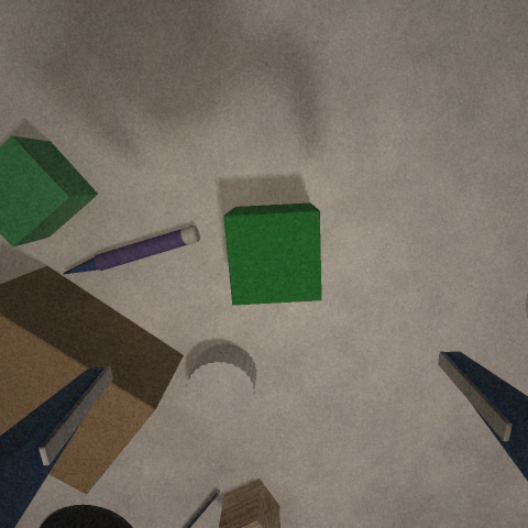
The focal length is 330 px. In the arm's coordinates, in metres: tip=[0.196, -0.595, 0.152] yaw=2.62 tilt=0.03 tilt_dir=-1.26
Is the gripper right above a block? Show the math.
Block: pixel (26, 190)
Going straight down, the gripper lands at: (277, 261)
Offset right in the picture ≈ -0.163 m
Offset up in the picture ≈ 0.047 m
Picture right, in the arm's axes = (cos(yaw), sin(yaw)) = (cos(2.62), sin(2.62)) = (-0.867, 0.498)
Picture up, in the arm's axes = (-sin(yaw), cos(yaw)) = (-0.498, -0.867)
Move = offset right · picture right + offset up · picture up = -0.163 · (-0.867, 0.498) + 0.047 · (-0.498, -0.867) = (0.118, -0.122) m
New position = tip + move = (0.196, -0.595) + (0.118, -0.122) = (0.314, -0.717) m
Distance to move = √(0.118² + (-0.122)²) = 0.170 m
Lined up (within 0.02 m)? 0.170 ≥ 0.02, so no
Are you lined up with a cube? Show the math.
Cube: pixel (274, 253)
Going straight down, the gripper lands at: (277, 261)
Offset right in the picture ≈ -0.002 m
Offset up in the picture ≈ 0.005 m
Picture right, in the arm's axes = (cos(yaw), sin(yaw)) = (cos(2.62), sin(2.62)) = (-0.867, 0.498)
Picture up, in the arm's axes = (-sin(yaw), cos(yaw)) = (-0.498, -0.867)
Move = offset right · picture right + offset up · picture up = -0.002 · (-0.867, 0.498) + 0.005 · (-0.498, -0.867) = (-0.001, -0.005) m
New position = tip + move = (0.196, -0.595) + (-0.001, -0.005) = (0.195, -0.600) m
Distance to move = √((-0.001)² + (-0.005)²) = 0.005 m
Lined up (within 0.02 m)? 0.005 < 0.02, so yes
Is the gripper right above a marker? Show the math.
Marker: pixel (139, 250)
Going straight down, the gripper lands at: (277, 261)
Offset right in the picture ≈ -0.106 m
Offset up in the picture ≈ 0.000 m
Picture right, in the arm's axes = (cos(yaw), sin(yaw)) = (cos(2.62), sin(2.62)) = (-0.867, 0.498)
Picture up, in the arm's axes = (-sin(yaw), cos(yaw)) = (-0.498, -0.867)
Move = offset right · picture right + offset up · picture up = -0.106 · (-0.867, 0.498) + 0.000 · (-0.498, -0.867) = (0.092, -0.053) m
New position = tip + move = (0.196, -0.595) + (0.092, -0.053) = (0.288, -0.648) m
Distance to move = √(0.092² + (-0.053)²) = 0.106 m
Lined up (within 0.02 m)? 0.106 ≥ 0.02, so no
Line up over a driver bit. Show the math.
Driver bit: pixel (202, 508)
Going straight down, the gripper lands at: (277, 261)
Offset right in the picture ≈ -0.083 m
Offset up in the picture ≈ -0.267 m
Picture right, in the arm's axes = (cos(yaw), sin(yaw)) = (cos(2.62), sin(2.62)) = (-0.867, 0.498)
Picture up, in the arm's axes = (-sin(yaw), cos(yaw)) = (-0.498, -0.867)
Move = offset right · picture right + offset up · picture up = -0.083 · (-0.867, 0.498) + (-0.267) · (-0.498, -0.867) = (0.205, 0.190) m
New position = tip + move = (0.196, -0.595) + (0.205, 0.190) = (0.401, -0.405) m
Distance to move = √(0.205² + 0.190²) = 0.280 m
Lined up to begin with (within 0.02 m)? 0.280 ≥ 0.02, so no
